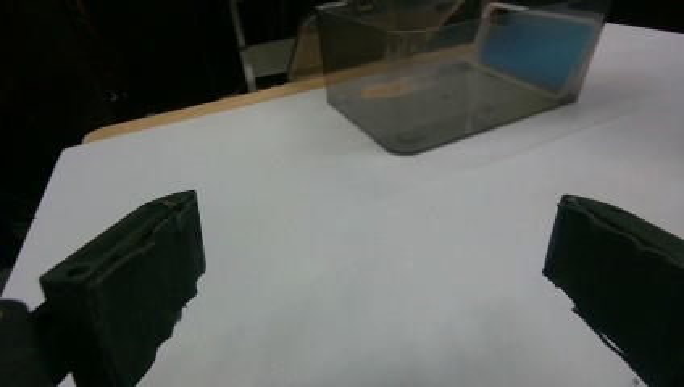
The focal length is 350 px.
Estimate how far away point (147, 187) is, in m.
0.292
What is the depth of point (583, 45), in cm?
31.4
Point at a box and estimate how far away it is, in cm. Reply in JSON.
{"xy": [442, 68], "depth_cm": 26.2}
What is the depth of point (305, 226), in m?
0.237
